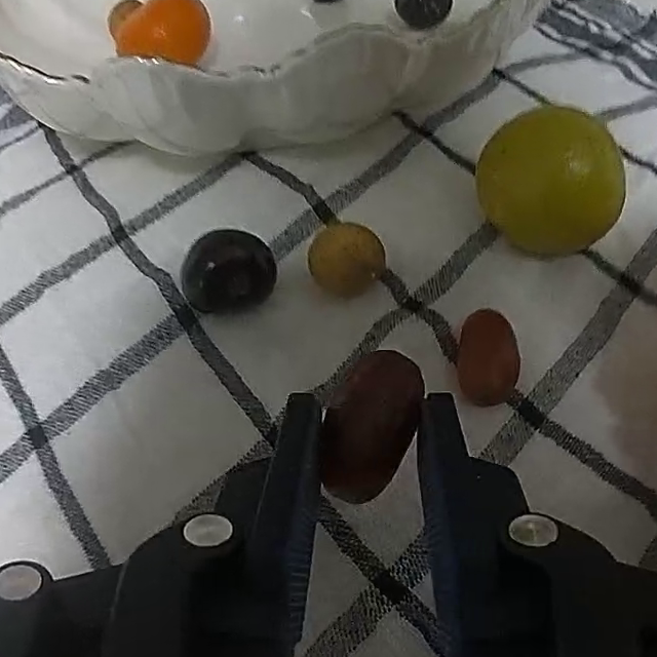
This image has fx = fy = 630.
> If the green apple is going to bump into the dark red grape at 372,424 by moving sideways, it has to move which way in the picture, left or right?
left
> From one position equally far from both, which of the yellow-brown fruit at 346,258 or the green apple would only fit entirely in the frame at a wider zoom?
the green apple
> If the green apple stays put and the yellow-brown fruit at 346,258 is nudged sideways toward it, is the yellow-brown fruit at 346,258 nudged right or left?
right
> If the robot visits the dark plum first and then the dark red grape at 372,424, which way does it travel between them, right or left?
right
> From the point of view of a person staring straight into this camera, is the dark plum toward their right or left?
right
